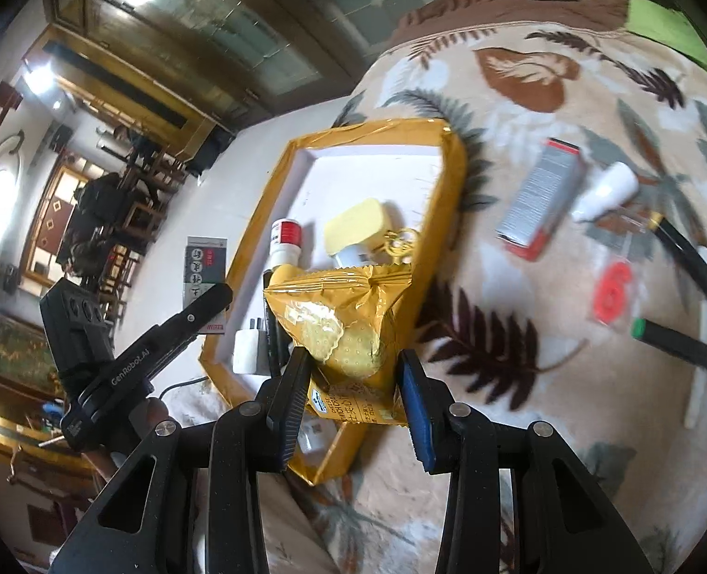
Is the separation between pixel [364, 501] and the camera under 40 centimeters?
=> yes
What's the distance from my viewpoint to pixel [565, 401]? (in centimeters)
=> 13.7 centimeters
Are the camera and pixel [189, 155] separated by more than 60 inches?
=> yes
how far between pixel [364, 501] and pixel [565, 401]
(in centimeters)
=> 17.6 centimeters
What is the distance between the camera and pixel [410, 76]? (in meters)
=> 0.306 meters
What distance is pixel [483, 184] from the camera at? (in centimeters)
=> 21.5 centimeters
